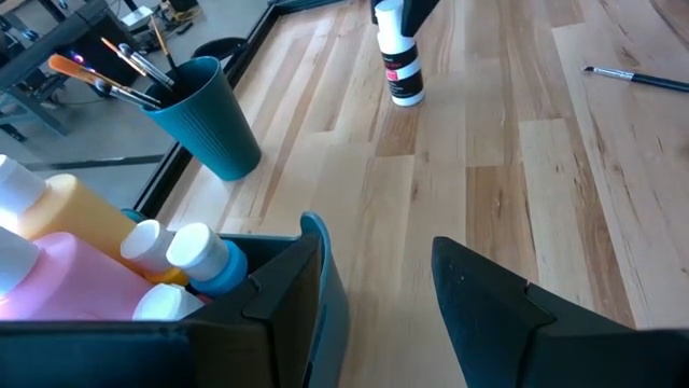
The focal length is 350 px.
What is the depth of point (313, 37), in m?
0.535
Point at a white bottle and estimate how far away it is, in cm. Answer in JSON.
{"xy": [398, 46], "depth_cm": 31.3}
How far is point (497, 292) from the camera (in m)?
0.069
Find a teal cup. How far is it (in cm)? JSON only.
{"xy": [205, 120], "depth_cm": 30.9}
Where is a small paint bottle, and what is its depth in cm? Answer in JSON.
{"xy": [209, 258], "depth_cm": 18.8}
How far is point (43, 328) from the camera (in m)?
0.035
